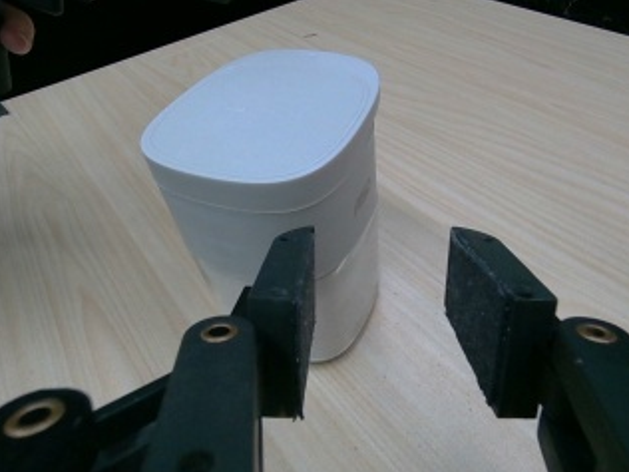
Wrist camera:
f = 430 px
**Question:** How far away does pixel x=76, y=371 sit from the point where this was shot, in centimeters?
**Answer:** 22.3 cm.

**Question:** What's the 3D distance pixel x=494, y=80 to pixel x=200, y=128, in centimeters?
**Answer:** 31.8 cm.

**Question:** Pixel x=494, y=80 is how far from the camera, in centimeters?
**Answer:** 37.6 cm.

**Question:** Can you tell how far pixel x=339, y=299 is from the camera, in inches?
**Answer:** 7.1 in.

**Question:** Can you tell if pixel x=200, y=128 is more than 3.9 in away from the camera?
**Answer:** Yes.

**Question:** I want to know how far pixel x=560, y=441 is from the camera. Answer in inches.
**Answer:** 2.4 in.

